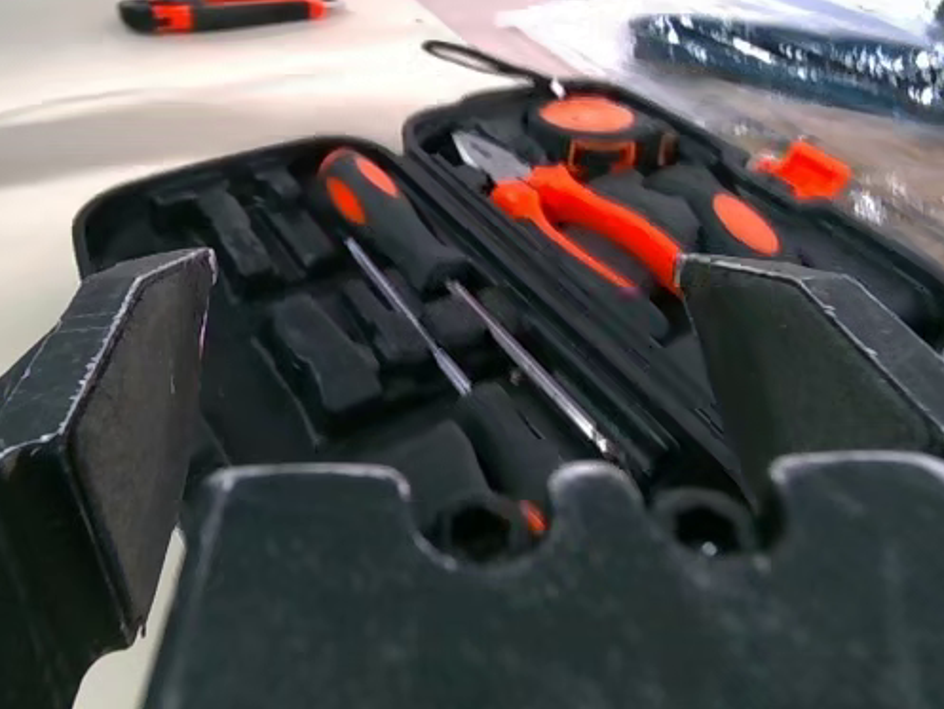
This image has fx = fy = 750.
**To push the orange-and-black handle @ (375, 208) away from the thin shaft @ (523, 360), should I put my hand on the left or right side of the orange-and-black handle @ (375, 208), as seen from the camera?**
right

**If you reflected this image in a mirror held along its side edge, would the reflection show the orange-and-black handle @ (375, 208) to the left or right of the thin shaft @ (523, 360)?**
right

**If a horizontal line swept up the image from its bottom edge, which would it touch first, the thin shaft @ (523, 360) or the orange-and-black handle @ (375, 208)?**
the thin shaft

